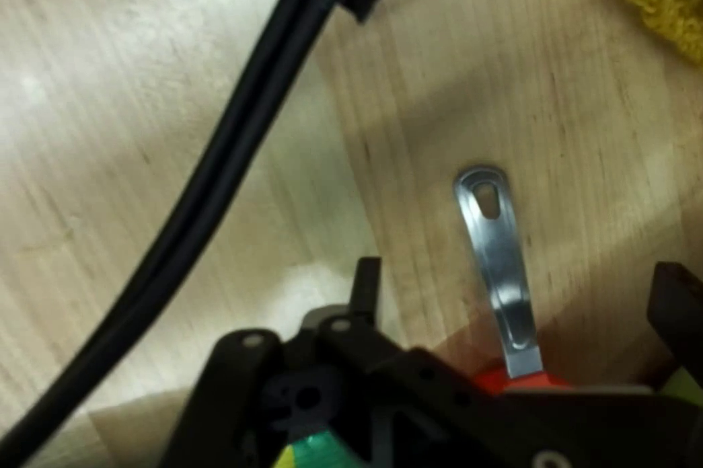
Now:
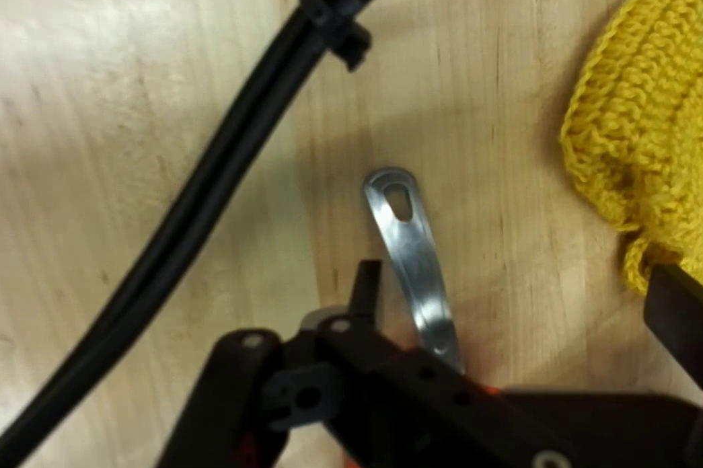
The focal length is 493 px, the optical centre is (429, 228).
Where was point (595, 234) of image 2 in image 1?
[681, 85]
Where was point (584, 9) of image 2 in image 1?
out of view
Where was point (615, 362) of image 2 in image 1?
out of view
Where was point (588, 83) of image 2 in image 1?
out of view
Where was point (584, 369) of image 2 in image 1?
[680, 245]
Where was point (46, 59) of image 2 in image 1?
out of view
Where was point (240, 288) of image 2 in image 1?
[270, 164]
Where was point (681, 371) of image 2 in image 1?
out of view
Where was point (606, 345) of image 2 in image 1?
out of view
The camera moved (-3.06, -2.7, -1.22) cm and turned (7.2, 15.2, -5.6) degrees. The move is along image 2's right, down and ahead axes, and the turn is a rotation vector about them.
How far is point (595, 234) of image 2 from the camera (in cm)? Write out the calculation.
Same point in image 1: (681, 85)
Lens distortion: small
Corrected for the turn = (681, 85) rotated by (-7.2, -15.2, 5.6) degrees = (537, 176)
Shift in x = 537 - 595 = -58 px
Pixels from centre = 537 - 429 = 108 px
Depth = (focal length · move right - pixels from centre · move ahead) / shift = (493 · (-3.06) - 108 · (-1.22)) / (-58) = (-1508.58 - (-131.76)) / (-58) = -1376.82 / (-58) = 23.7 cm
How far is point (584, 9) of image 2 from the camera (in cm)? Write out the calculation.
Same point in image 1: out of view, so can't triangulate
Estimated depth ≈ 21.2 cm
